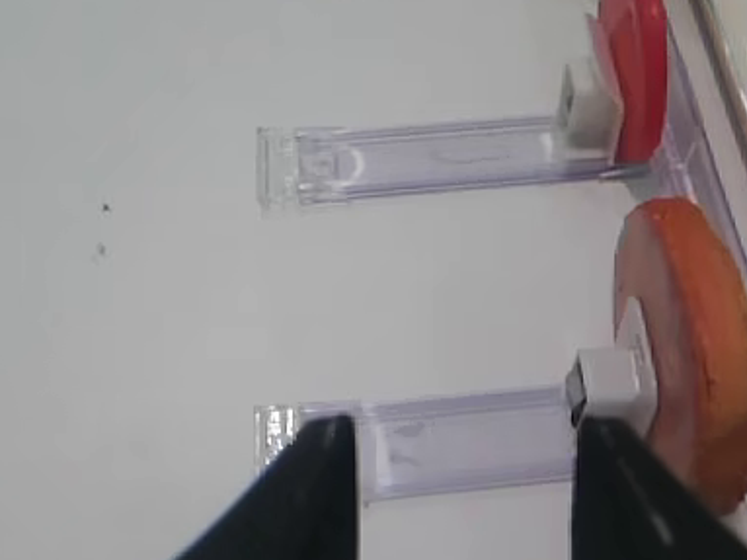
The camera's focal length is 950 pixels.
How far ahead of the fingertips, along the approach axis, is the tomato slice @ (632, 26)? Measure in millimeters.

244

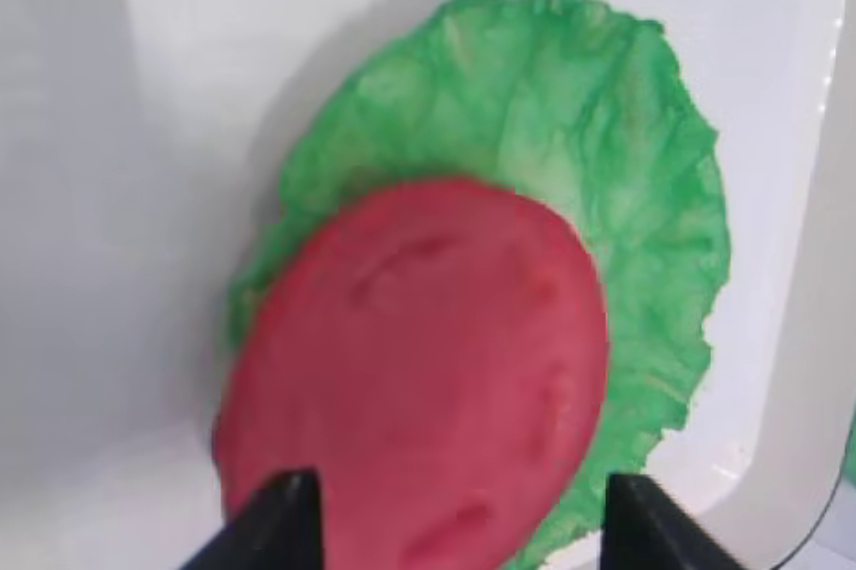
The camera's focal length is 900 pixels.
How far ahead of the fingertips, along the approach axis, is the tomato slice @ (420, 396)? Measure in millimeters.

26

